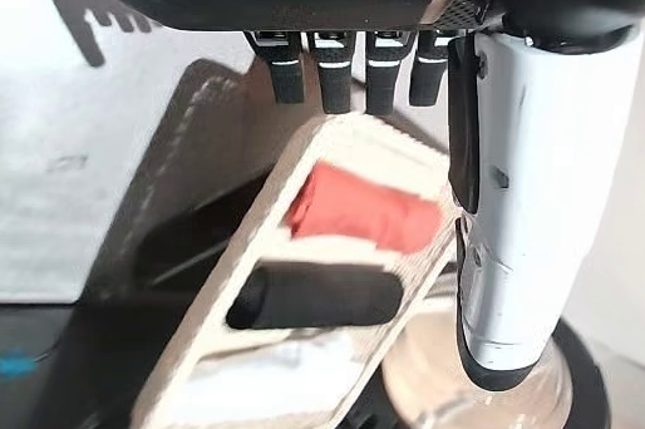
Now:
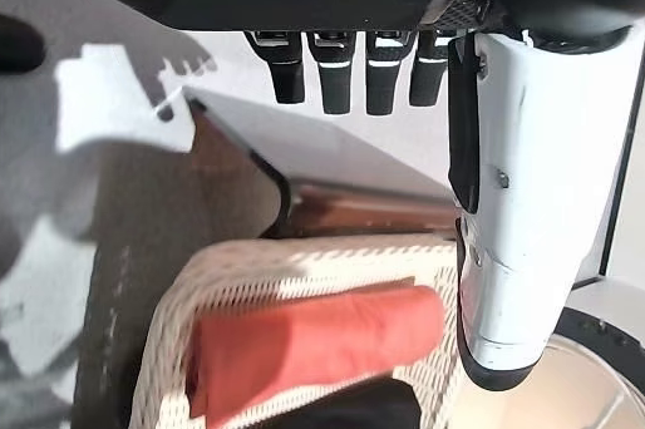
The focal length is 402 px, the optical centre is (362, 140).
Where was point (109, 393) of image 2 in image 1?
[128, 256]
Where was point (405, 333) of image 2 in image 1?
[422, 231]
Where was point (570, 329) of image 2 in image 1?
hidden
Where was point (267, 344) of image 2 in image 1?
[350, 197]
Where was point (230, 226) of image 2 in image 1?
[257, 146]
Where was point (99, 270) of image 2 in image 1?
[152, 148]
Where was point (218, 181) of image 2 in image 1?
[260, 105]
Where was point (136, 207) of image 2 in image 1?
[194, 105]
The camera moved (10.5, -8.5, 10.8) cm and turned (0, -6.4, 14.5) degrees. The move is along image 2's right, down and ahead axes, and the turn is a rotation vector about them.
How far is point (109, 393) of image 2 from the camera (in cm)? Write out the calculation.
Same point in image 1: (128, 256)
Lens distortion: small
With the camera's turn undone = (128, 256) rotated by (0, 6.4, -14.5) degrees = (218, 297)
Shift in x = 218 − 109 = 109 px
Pixels from centre = 218 − 362 = -144 px
Depth = (focal length × move right − pixels from centre × move ahead) ÷ shift = (402 × 10.5 − (-144) × 10.8) ÷ 109 = (4221 − (-1555.2)) ÷ 109 = 5776.2 ÷ 109 = 53.0 cm
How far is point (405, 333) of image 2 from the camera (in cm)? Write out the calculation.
Same point in image 1: (422, 231)
Lens distortion: small
With the camera's turn undone = (422, 231) rotated by (0, 6.4, -14.5) degrees = (490, 209)
Shift in y = 209 − 333 = -124 px
Pixels from centre = 209 − 140 = 69 px
Depth = (focal length × move down − pixels from centre × move ahead) ÷ shift = (402 × (-8.5) − 69 × 10.8) ÷ (-124) = (-3417 − 745.2) ÷ (-124) = -4162.2 ÷ (-124) = 33.6 cm
